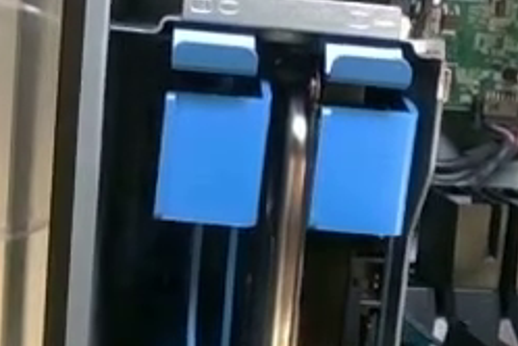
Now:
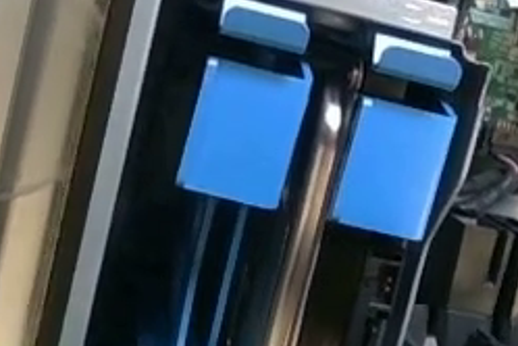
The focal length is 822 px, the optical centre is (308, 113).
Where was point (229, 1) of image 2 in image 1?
[178, 35]
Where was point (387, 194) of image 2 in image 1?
[359, 197]
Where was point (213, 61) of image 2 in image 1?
[171, 95]
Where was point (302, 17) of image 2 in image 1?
[250, 40]
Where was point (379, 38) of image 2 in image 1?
[329, 48]
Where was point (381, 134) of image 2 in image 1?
[344, 140]
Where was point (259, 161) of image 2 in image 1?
[230, 183]
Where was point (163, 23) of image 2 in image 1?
[117, 65]
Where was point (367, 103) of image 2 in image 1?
[326, 112]
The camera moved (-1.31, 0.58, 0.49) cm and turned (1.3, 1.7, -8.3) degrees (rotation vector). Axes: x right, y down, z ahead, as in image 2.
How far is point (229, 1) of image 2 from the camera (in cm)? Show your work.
Match in image 1: (178, 35)
Lens distortion: small
Corrected for the turn = (178, 35) rotated by (-1.3, -1.7, 8.3) degrees = (165, 34)
Parallax in x = 165 - 229 = -64 px
Pixels from centre = 165 - 308 = -143 px
Depth = (focal length * move right - pixels from centre * move ahead) / parallax = (822 * (-1.31) - (-143) * 0.49) / (-64) = (-1076.82 - (-70.07)) / (-64) = -1006.75 / (-64) = 15.7 cm
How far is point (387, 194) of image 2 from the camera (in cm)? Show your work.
Match in image 1: (359, 197)
Lens distortion: small
Corrected for the turn = (359, 197) rotated by (-1.3, -1.7, 8.3) degrees = (321, 220)
Parallax in x = 321 - 387 = -66 px
Pixels from centre = 321 - 308 = 13 px
Depth = (focal length * move right - pixels from centre * move ahead) / parallax = (822 * (-1.31) - 13 * 0.49) / (-66) = (-1076.82 - 6.37) / (-66) = -1083.19 / (-66) = 16.4 cm
